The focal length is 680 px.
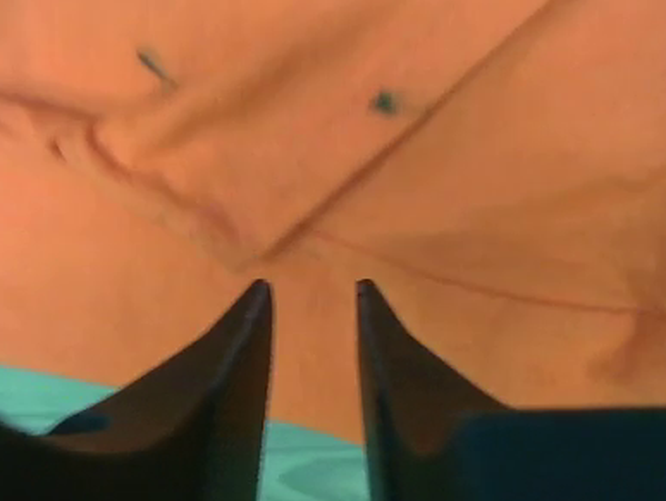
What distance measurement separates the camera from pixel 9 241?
0.236m

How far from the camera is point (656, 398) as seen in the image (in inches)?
7.35

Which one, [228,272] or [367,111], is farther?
[228,272]

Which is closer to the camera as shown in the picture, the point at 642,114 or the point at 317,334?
the point at 642,114

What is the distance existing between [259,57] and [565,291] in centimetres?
10.8

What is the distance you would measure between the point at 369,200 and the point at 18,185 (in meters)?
0.122

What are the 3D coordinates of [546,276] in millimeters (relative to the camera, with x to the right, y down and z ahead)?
(59, 7, 186)

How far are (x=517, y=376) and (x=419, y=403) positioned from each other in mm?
123

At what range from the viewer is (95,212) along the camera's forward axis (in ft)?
0.727

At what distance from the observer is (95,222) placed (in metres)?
0.223

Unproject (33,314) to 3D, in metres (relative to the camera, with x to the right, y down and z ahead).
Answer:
(-0.106, 0.022, 0.242)

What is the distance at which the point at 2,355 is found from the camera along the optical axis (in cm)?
25.2

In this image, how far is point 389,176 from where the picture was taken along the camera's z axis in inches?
7.45

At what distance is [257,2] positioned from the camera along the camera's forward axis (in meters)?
0.186

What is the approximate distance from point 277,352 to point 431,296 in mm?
54

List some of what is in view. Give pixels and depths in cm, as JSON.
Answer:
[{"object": "orange cloth", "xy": [302, 16], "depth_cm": 18.3}]

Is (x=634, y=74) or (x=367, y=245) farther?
(x=367, y=245)

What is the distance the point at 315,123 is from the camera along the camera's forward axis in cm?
19.0
